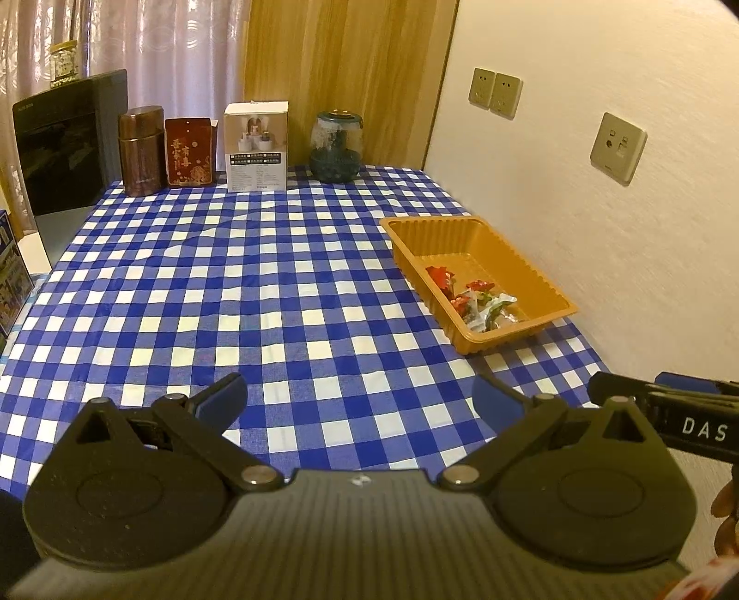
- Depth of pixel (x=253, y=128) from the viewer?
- approximately 62.5 centimetres
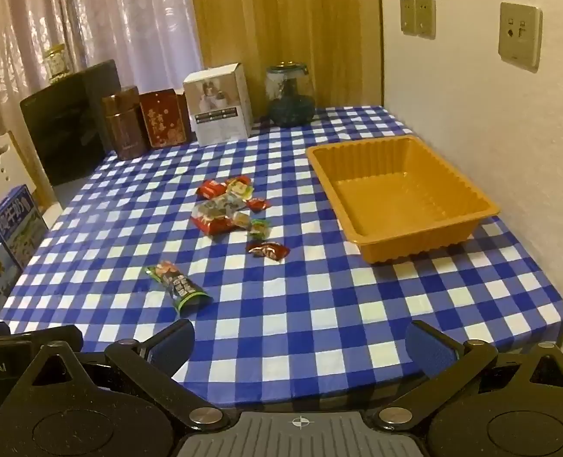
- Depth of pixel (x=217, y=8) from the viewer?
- approximately 71.3 centimetres
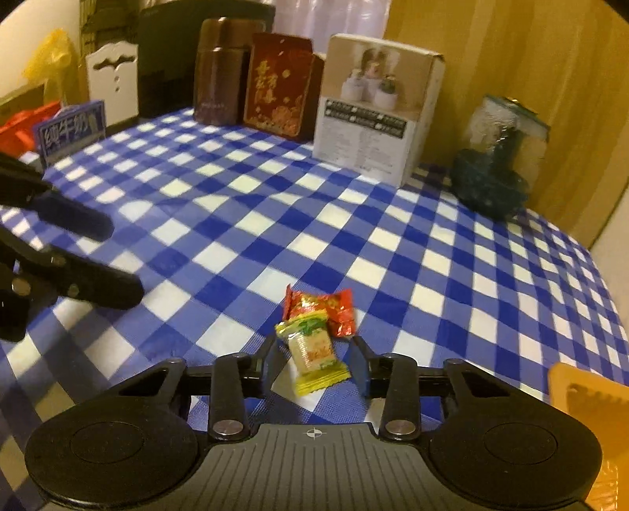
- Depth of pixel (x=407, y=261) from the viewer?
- approximately 25.5 centimetres
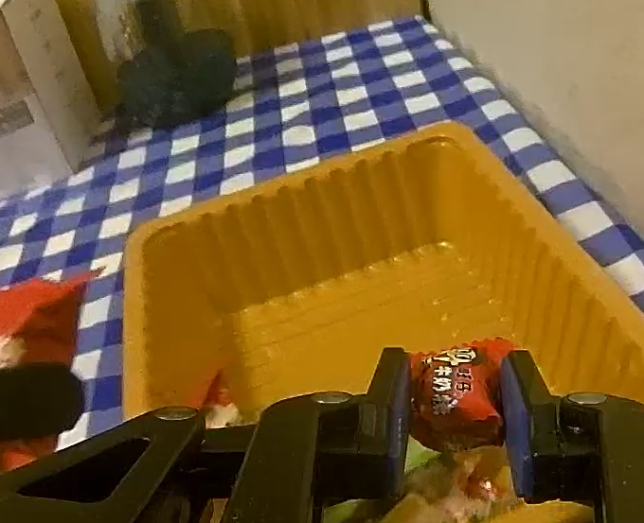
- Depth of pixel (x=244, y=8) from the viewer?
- approximately 75.0 centimetres
